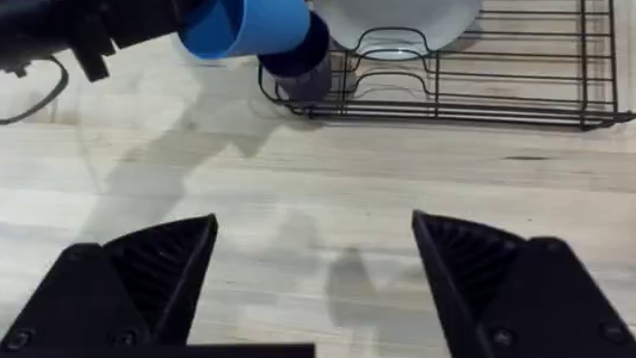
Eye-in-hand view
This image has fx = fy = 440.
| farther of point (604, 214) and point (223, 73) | point (223, 73) |
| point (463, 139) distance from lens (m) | 0.52 |
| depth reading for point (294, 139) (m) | 0.54 |
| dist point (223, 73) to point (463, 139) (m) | 0.31 |
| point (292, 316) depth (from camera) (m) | 0.50 |
